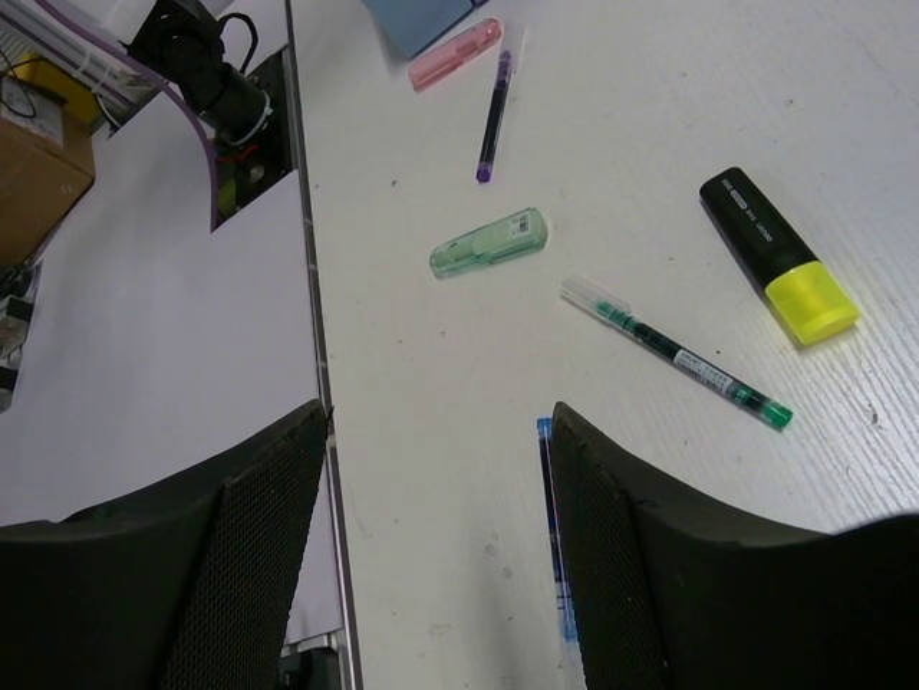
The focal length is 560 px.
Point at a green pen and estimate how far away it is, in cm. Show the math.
Position in the image: (582, 293)
Edges: (563, 282), (788, 420)
Size in the image = √((788 - 563)² + (420 - 282)²) = 264 px
Real size ≈ 14.0 cm
Depth = focal length × real size / size in the image = 560 × 14.0 / 264 = 29.7 cm
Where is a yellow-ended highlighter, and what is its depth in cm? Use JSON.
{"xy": [814, 309], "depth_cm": 25.3}
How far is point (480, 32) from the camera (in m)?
0.454
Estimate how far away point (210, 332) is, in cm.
52.5
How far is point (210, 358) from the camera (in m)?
0.511
